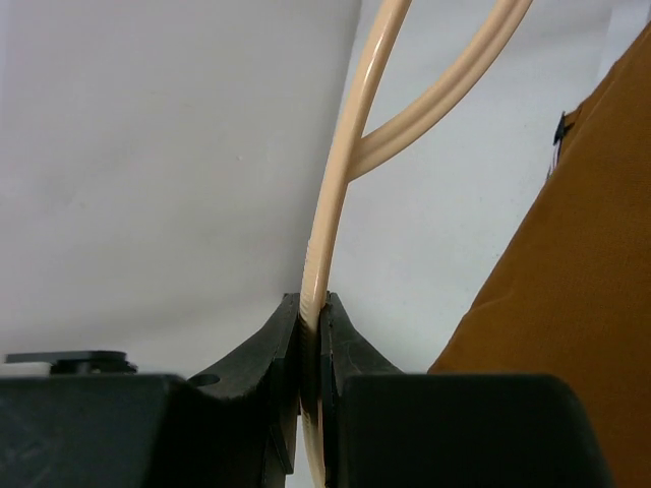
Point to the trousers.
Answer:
[570, 295]

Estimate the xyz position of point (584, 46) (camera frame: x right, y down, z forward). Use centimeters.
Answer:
(25.4, -19.8, 39.2)

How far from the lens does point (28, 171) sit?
0.65m

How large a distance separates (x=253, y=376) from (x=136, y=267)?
0.78 meters

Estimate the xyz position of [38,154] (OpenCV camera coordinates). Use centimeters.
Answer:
(-47.0, -15.1, 64.6)

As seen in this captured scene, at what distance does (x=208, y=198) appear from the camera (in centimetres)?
78.8

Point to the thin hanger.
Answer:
(336, 183)

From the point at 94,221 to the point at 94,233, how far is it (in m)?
0.02

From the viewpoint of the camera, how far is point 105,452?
0.03 meters

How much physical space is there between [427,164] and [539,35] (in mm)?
196

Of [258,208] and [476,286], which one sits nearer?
[476,286]

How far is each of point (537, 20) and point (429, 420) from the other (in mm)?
539

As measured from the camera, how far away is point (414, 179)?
585mm

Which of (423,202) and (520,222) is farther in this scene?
(423,202)

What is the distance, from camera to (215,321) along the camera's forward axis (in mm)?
868

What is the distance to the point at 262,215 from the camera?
84.7 centimetres

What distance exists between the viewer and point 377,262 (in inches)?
24.89

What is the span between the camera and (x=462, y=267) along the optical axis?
0.48 meters
